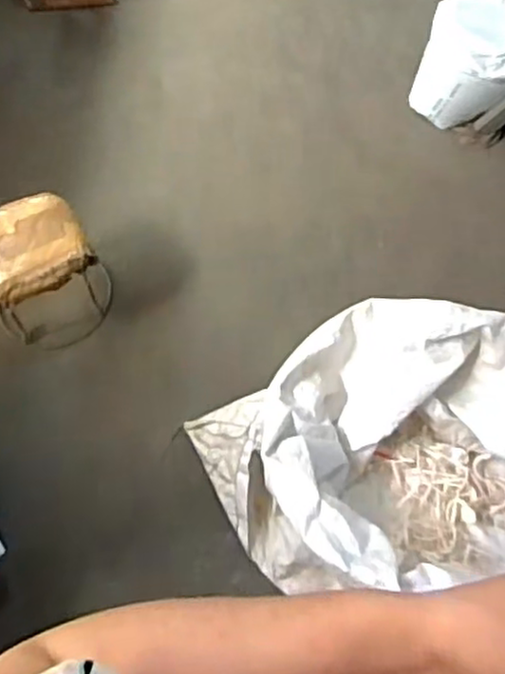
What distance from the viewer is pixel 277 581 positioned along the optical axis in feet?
4.42

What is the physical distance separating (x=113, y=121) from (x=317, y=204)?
0.57m

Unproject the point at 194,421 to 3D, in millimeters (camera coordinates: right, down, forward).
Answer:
(-123, 167, 1462)

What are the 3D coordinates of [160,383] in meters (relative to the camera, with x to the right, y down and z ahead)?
(-0.198, 0.094, 1.490)

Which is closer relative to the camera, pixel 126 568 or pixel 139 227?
pixel 126 568

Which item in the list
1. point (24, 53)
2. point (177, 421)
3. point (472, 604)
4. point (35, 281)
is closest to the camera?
point (472, 604)

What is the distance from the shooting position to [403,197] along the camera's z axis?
5.523 feet

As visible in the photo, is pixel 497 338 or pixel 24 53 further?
pixel 24 53

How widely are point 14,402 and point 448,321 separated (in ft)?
2.97

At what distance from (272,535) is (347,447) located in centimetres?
21.6

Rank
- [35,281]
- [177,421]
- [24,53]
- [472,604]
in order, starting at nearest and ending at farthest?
1. [472,604]
2. [35,281]
3. [177,421]
4. [24,53]

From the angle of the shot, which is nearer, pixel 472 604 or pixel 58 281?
pixel 472 604

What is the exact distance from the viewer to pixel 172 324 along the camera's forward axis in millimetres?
1523

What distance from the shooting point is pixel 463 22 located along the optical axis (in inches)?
65.09

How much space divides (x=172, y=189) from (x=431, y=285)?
0.66m

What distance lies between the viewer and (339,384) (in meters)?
1.42

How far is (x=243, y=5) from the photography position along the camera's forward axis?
1.92m

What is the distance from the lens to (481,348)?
4.542ft

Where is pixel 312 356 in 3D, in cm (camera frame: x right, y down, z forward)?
(12.2, 3.3, 139.2)

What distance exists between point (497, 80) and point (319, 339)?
0.82 meters

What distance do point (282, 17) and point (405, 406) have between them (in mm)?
1265

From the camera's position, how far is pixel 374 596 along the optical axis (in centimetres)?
37.6

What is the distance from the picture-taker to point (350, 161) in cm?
172.9
